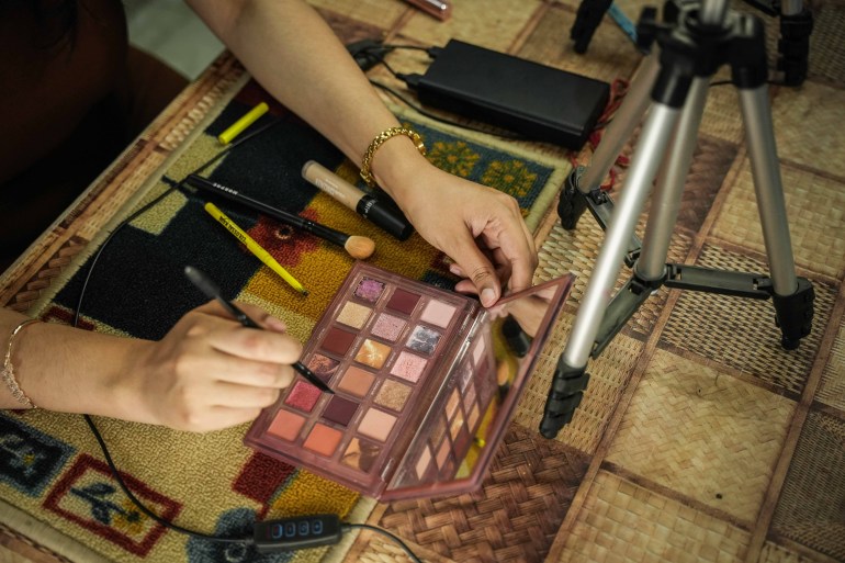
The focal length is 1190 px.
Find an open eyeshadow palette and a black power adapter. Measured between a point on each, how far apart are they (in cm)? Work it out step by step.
Open eyeshadow palette: at (407, 385), depth: about 85.3 cm
Black power adapter: at (513, 92), depth: about 102.0 cm
Offset in the image plane: about 25.1 cm
Depth offset = 102.0 - 85.3 = 16.7 cm
Total distance = sqrt(offset in the image plane^2 + depth offset^2) = sqrt(25.1^2 + 16.7^2) = 30.1 cm
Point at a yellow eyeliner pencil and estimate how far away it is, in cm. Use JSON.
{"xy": [254, 247], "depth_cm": 93.5}
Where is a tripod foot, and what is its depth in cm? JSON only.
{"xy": [563, 397], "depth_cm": 81.8}
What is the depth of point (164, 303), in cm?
91.7
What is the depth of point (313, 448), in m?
0.830
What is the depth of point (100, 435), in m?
0.853
